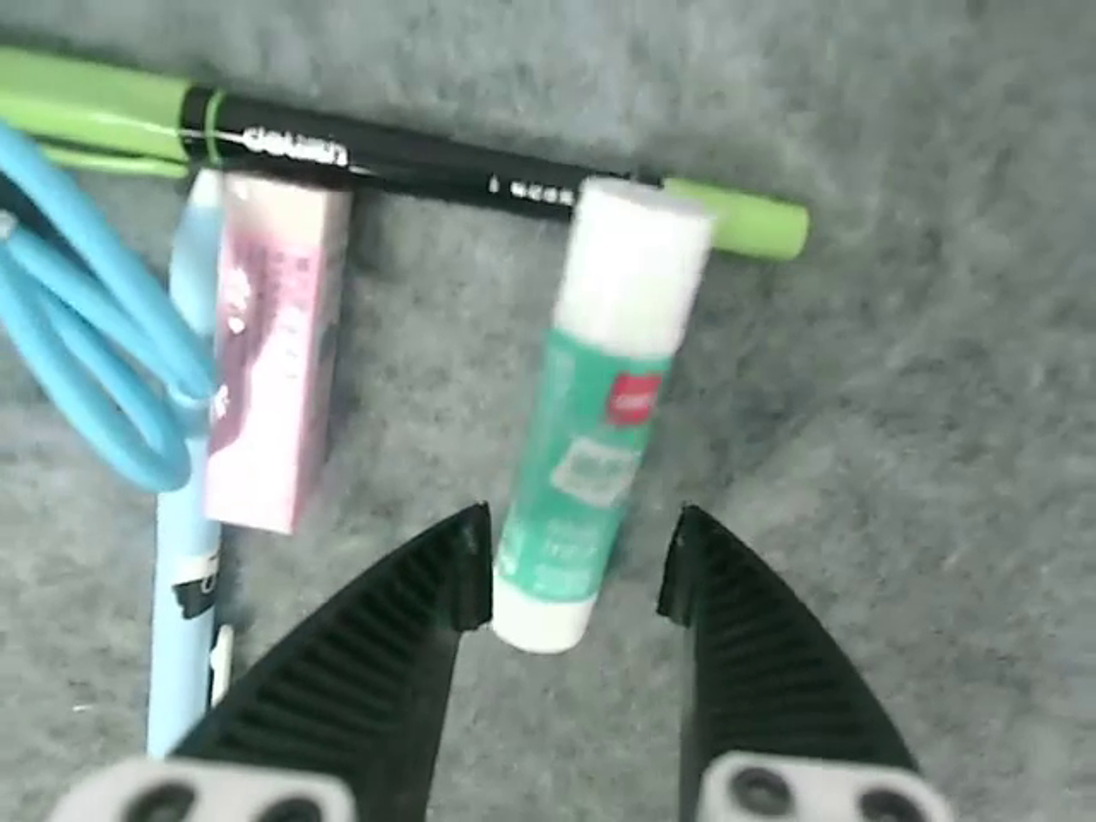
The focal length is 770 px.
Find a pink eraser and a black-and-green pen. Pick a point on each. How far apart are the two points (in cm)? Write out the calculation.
Pink eraser: pixel (276, 351), depth ~ 13.8 cm
Black-and-green pen: pixel (430, 163), depth ~ 13.2 cm
Gap across the image ~ 4.3 cm
Depth gap = 13.8 - 13.2 = 0.6 cm
Straight-line distance = sqrt(gap across the image**2 + depth gap**2) = sqrt(4.3**2 + 0.6**2) = 4.3 cm
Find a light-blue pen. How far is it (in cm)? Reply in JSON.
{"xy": [180, 636], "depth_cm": 16.6}
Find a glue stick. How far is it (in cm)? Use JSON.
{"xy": [600, 413], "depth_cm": 12.5}
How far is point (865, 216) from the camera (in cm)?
14.4
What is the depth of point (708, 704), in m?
0.09
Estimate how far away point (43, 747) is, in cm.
18.4
